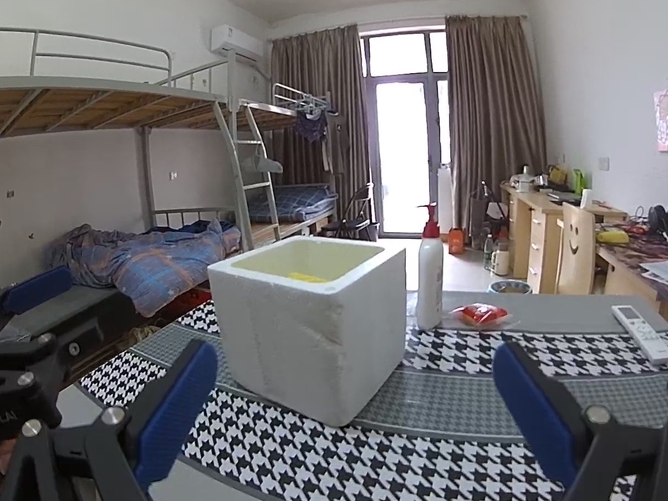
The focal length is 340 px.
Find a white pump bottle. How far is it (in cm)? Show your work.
Position in the image: (430, 279)
Edges: (427, 329), (434, 203)
Span in pixels = √((434 − 427)² + (329 − 203)²) = 126 px
Real span ≈ 20.2 cm
Depth = focal length × real span / span in pixels = 340 × 20.2 / 126 = 54.5 cm
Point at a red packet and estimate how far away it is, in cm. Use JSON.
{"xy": [481, 313], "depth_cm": 52.1}
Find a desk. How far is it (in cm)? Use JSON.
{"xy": [409, 478], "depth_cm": 25.4}
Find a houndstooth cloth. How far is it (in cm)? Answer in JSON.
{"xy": [437, 456], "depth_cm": 27.7}
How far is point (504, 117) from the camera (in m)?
3.44
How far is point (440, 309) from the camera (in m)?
0.54
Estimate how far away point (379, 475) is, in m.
0.26
